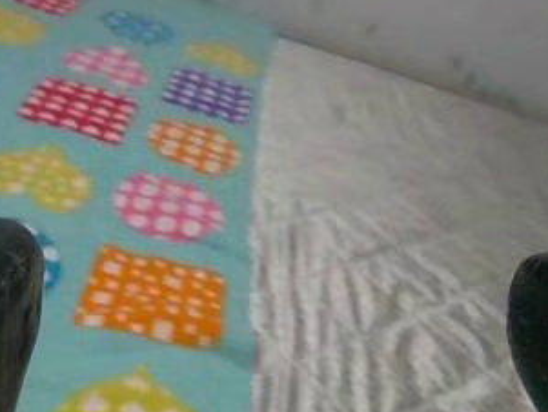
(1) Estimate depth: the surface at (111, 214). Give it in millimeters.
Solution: 770 millimeters
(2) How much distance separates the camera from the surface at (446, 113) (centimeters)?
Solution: 136.3 centimeters
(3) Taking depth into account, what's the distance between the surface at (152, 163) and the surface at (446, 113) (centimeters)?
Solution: 67.4 centimeters
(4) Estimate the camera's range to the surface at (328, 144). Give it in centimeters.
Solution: 108.8 centimeters
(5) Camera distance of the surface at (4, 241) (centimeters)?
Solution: 9.1 centimeters
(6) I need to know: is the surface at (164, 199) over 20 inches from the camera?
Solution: yes
